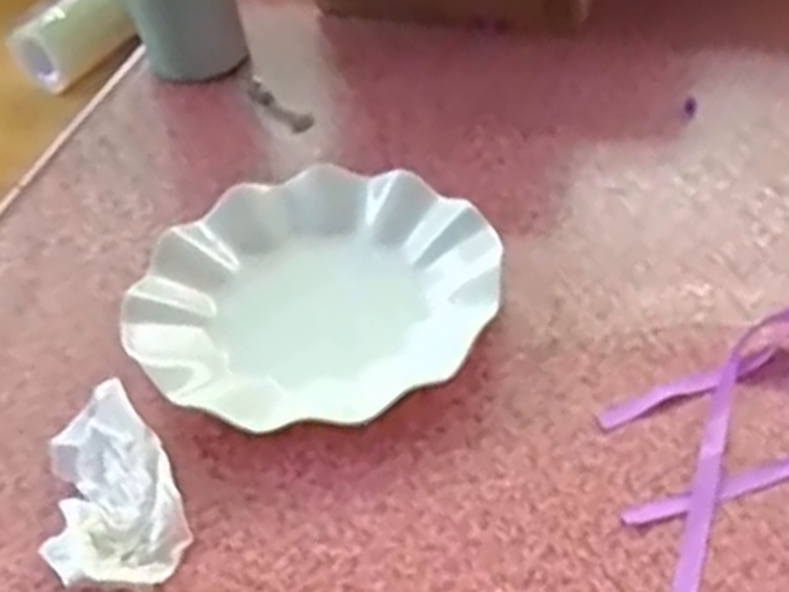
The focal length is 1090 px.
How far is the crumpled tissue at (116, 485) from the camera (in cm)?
49.0
